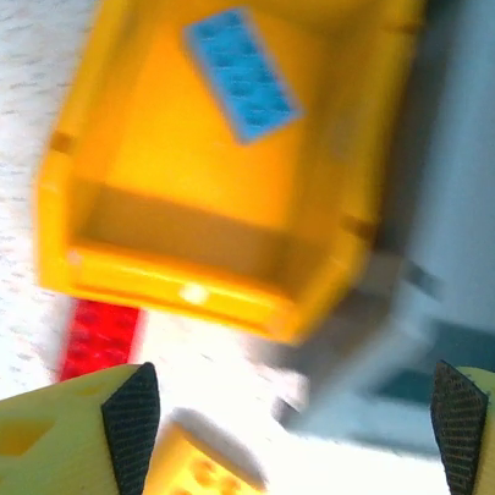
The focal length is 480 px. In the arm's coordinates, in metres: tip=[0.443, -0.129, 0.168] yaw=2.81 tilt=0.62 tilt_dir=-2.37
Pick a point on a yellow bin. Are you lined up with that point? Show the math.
Yellow bin: at (205, 291)
Going straight down, the gripper lands at: (210, 311)
Gap right in the picture ≈ -0.002 m
Gap up in the picture ≈ 0.010 m
Picture right, in the arm's axes = (cos(yaw), sin(yaw)) = (cos(2.81), sin(2.81)) = (-0.946, 0.326)
Picture up, in the arm's axes = (-sin(yaw), cos(yaw)) = (-0.326, -0.946)
Move = gap right × picture right + gap up × picture up = -0.002 × (-0.946, 0.326) + 0.010 × (-0.326, -0.946) = (-0.001, -0.010) m
New position = tip + move = (0.443, -0.129) + (-0.001, -0.010) = (0.442, -0.139) m
Length of the move = √((-0.001)² + (-0.010)²) = 0.010 m
Lined up (within 0.02 m)? 0.010 < 0.02, so yes
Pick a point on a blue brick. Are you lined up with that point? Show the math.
Blue brick: at (242, 72)
Going straight down, the gripper lands at: (210, 311)
Gap right in the picture ≈ 0.016 m
Gap up in the picture ≈ 0.117 m
Picture right, in the arm's axes = (cos(yaw), sin(yaw)) = (cos(2.81), sin(2.81)) = (-0.946, 0.326)
Picture up, in the arm's axes = (-sin(yaw), cos(yaw)) = (-0.326, -0.946)
Move = gap right × picture right + gap up × picture up = 0.016 × (-0.946, 0.326) + 0.117 × (-0.326, -0.946) = (-0.053, -0.105) m
New position = tip + move = (0.443, -0.129) + (-0.053, -0.105) = (0.390, -0.234) m
Length of the move = √((-0.053)² + (-0.105)²) = 0.118 m
Lined up (within 0.02 m)? 0.118 ≥ 0.02, so no
